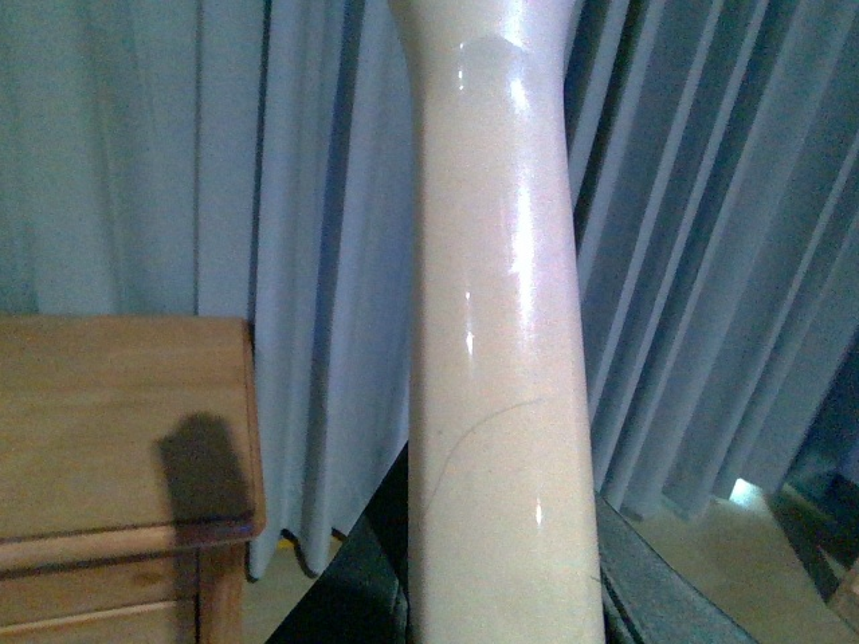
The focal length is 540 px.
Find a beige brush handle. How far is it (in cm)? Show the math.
Position in the image: (497, 337)
Endpoints: (413, 326), (578, 317)
Size in pixels = sqrt((578 - 413)^2 + (326 - 317)^2) = 165 px
True size ≈ 2.3 cm
Distance = focal length * true size / size in pixels = 540 * 2.3 / 165 = 7.5 cm
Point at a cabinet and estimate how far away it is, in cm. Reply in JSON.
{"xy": [109, 404], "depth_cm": 55.5}
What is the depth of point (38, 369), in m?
0.596
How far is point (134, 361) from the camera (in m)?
0.633
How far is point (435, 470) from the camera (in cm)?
6.8
